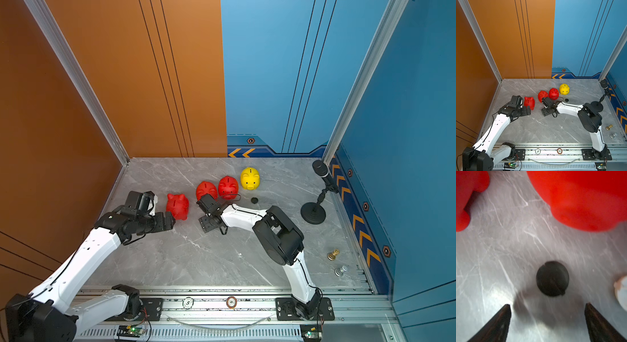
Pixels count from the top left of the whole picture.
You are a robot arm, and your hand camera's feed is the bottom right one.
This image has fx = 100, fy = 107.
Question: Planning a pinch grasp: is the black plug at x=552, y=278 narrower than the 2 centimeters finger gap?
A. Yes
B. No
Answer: B

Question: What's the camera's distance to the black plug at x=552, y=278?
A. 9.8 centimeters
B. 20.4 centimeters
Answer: A

